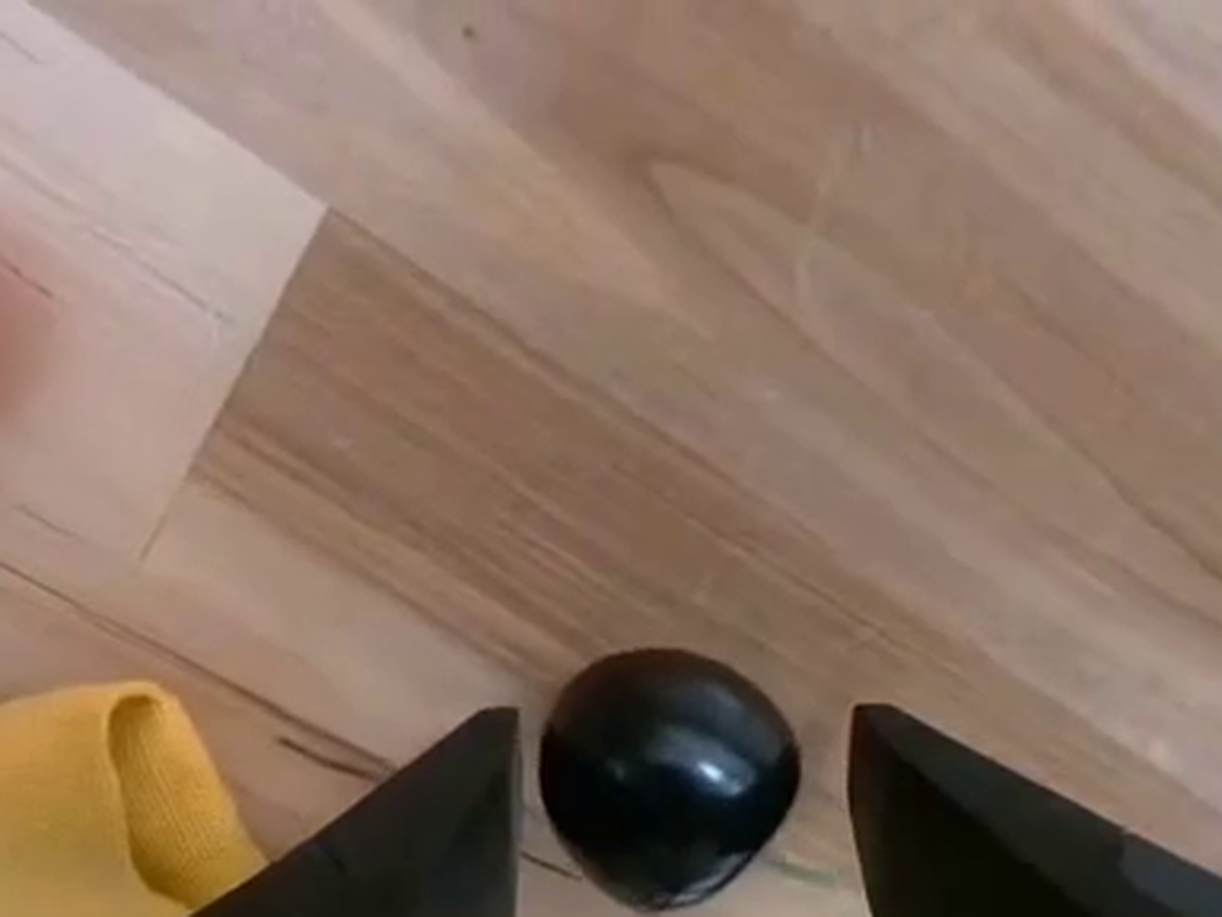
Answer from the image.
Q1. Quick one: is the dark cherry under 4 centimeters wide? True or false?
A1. True

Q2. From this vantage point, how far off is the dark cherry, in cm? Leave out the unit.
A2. 10.4

